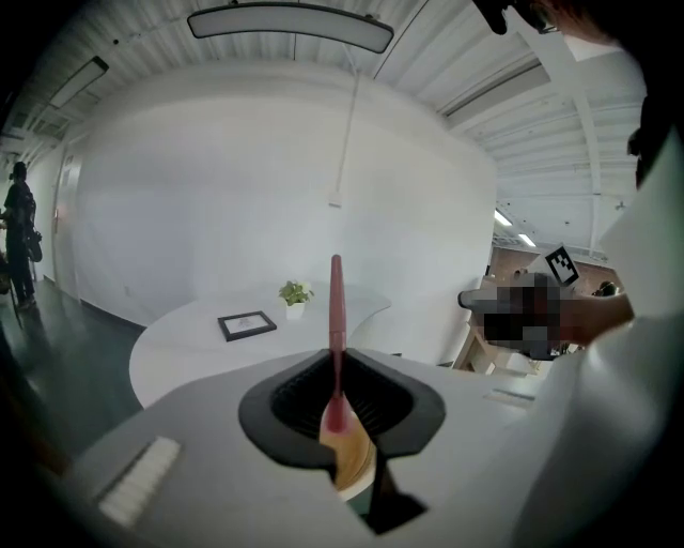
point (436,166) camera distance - 1.19 m
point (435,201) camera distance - 1.25 m
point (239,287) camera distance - 1.02 m
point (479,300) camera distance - 0.18 m
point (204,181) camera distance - 0.81 m
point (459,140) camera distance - 1.21 m
